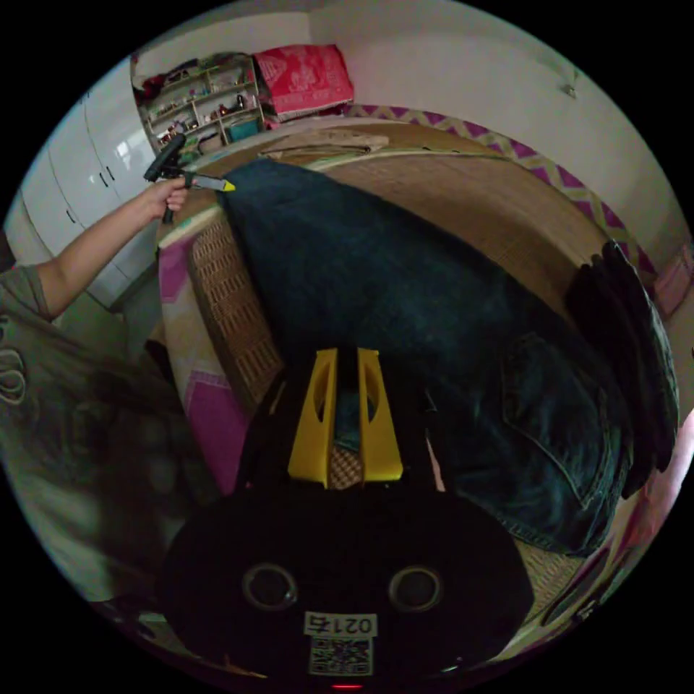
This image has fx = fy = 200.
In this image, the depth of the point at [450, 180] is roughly 427 millimetres.
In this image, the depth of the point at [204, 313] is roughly 261 millimetres.
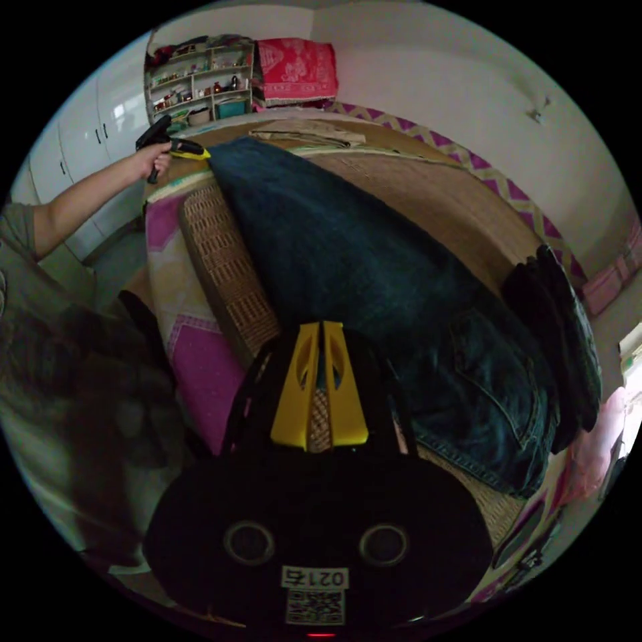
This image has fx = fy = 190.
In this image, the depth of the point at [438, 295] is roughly 265 millimetres.
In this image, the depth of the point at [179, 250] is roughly 258 millimetres.
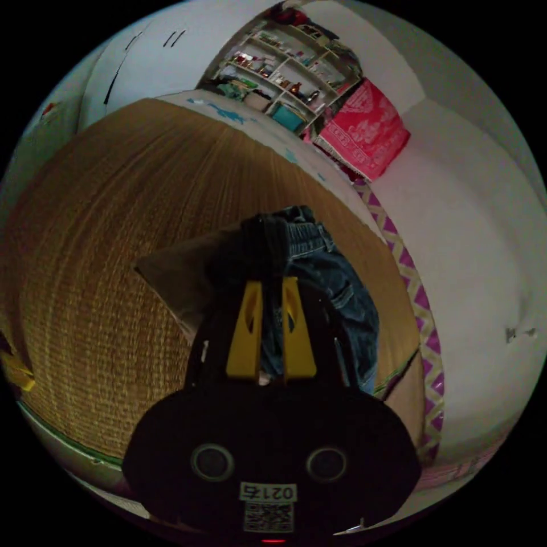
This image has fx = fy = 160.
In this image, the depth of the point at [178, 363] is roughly 163 millimetres.
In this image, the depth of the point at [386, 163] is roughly 1486 millimetres.
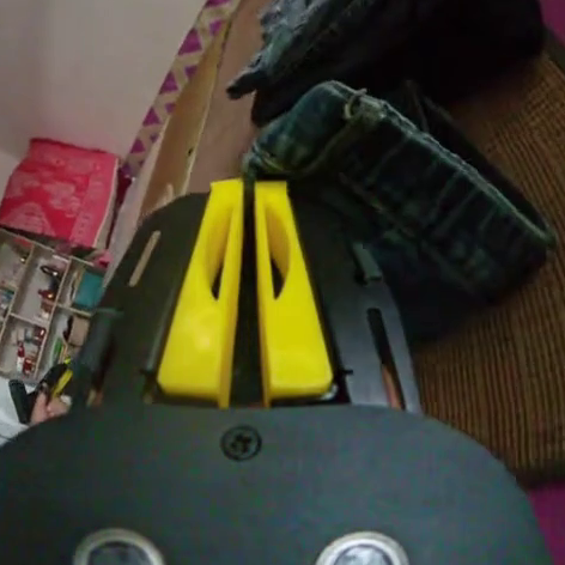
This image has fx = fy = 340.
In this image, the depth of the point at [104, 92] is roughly 2182 millimetres.
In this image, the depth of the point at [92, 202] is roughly 2811 millimetres.
